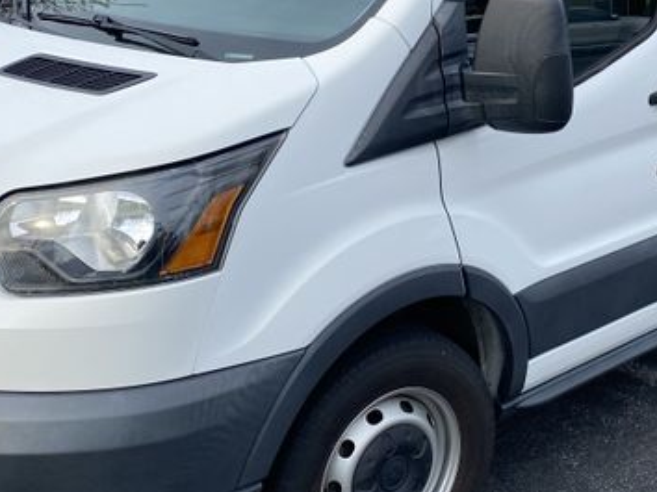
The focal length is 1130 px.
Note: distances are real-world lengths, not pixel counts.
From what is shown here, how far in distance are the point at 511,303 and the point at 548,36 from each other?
0.83 meters

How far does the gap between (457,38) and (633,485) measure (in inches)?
65.5

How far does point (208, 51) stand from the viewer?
9.20ft

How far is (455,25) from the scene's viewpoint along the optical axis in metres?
2.78

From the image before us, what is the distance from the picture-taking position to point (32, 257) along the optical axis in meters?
2.45

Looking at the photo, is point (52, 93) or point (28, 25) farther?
point (28, 25)

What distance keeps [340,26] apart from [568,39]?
2.06 ft

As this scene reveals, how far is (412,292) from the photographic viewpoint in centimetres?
280

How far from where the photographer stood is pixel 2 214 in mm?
2448

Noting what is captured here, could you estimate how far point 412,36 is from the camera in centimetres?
270

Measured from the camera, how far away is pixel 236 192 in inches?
97.0

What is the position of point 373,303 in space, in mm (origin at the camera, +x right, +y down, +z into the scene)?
(110, 136, 2713)

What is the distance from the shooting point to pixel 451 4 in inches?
109

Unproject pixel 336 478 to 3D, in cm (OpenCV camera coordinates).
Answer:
(3, 58, 290)

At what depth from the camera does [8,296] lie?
2.46 metres

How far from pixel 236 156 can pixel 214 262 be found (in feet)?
0.76

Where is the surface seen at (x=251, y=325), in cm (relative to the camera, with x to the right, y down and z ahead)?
(-17, 17, 254)

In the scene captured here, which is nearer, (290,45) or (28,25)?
(290,45)

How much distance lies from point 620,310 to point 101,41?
1.75 m

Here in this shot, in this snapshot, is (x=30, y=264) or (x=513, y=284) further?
(x=513, y=284)

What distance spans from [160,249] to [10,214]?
32 cm
